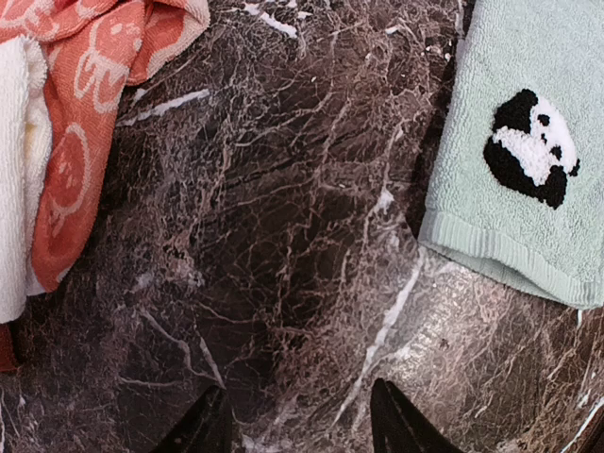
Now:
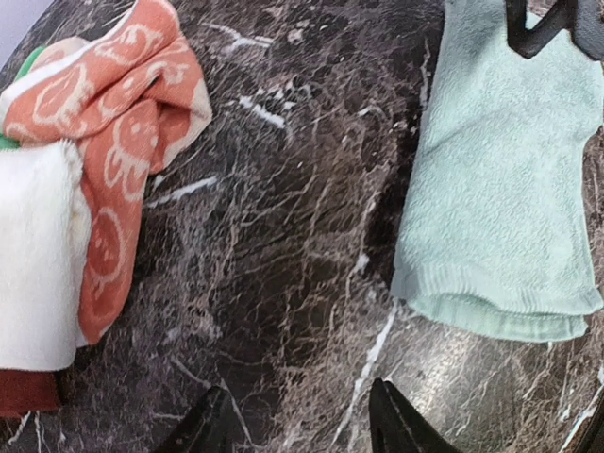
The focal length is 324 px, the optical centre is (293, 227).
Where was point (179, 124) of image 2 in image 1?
[170, 29]
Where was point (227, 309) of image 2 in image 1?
[213, 250]
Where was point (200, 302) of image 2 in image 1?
[179, 241]
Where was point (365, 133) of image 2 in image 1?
[393, 53]
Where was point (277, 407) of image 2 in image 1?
[270, 376]
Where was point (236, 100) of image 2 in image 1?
[240, 7]
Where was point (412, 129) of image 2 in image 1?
[447, 56]
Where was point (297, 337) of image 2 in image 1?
[299, 289]
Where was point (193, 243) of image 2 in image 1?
[175, 166]
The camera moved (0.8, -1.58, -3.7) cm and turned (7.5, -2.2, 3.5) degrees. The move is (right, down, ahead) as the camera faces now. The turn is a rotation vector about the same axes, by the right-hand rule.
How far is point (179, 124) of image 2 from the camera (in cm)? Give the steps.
Same point in image 1: (170, 29)
Lens distortion: too large to triangulate
Depth by eye ≈ 19.8 cm
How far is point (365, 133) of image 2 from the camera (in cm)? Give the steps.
Same point in image 1: (393, 53)
Lens distortion: too large to triangulate
Depth by eye ≈ 19.1 cm
